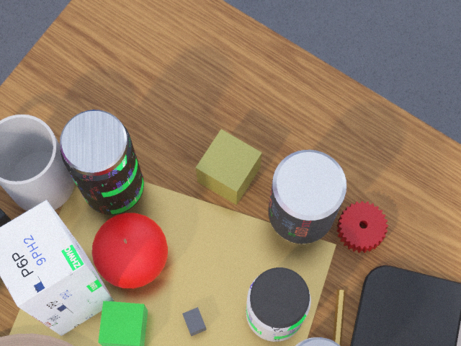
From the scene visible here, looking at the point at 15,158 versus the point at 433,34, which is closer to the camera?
the point at 15,158

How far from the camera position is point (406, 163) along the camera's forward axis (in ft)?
3.21

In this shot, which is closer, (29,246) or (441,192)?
(29,246)

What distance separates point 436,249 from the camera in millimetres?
949

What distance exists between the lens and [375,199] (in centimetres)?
96.7

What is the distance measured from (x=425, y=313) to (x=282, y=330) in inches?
6.99

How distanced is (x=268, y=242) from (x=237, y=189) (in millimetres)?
77

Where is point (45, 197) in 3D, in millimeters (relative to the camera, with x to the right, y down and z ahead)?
(-197, 26, 915)

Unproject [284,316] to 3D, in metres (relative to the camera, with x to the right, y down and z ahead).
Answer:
(0.051, 0.136, 0.820)

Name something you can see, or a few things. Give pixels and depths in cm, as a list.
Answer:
- gear (366, 220): 93.7 cm
- block (228, 166): 92.4 cm

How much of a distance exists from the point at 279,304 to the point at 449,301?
0.696 feet

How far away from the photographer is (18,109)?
3.282 ft

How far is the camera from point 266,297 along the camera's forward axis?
2.709ft

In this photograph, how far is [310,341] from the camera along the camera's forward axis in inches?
30.91

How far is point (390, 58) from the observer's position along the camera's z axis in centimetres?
183.5

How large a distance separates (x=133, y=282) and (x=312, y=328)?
0.20 metres

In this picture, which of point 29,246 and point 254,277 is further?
point 254,277

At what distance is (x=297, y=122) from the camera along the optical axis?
995mm
